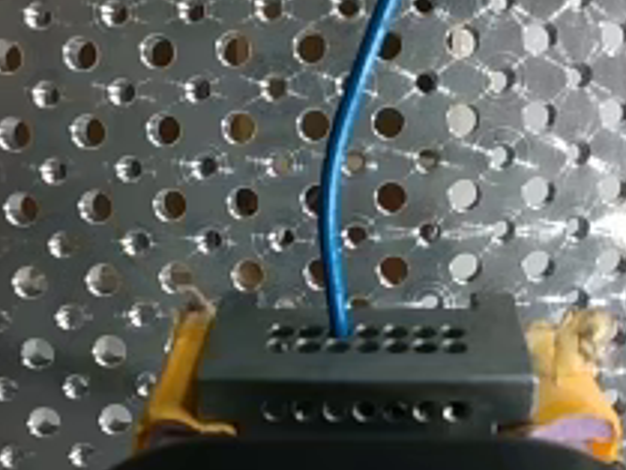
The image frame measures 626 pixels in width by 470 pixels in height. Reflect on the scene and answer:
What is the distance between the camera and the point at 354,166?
259mm

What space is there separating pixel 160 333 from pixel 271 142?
6.2 cm

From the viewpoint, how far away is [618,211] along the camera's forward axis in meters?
0.256

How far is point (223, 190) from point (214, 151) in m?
0.011

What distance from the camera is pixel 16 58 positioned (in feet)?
0.851

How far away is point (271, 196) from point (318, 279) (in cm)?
2.8

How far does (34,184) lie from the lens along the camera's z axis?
0.834ft

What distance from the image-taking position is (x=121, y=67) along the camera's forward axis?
0.253m

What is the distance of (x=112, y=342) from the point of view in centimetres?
26.1

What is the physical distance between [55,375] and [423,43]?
14.0cm

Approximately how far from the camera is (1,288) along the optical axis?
258 mm

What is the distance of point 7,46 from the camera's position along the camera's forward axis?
257 mm

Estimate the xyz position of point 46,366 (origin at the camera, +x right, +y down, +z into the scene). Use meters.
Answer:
(-0.076, 0.038, 0.260)

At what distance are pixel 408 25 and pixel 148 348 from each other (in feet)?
0.381

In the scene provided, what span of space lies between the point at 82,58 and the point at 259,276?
3.03 inches

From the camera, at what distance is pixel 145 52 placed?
0.254 meters

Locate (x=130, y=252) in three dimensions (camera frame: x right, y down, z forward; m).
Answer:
(-0.051, 0.005, 0.256)

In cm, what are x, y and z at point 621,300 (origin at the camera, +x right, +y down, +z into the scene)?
(9.0, 1.9, 25.8)
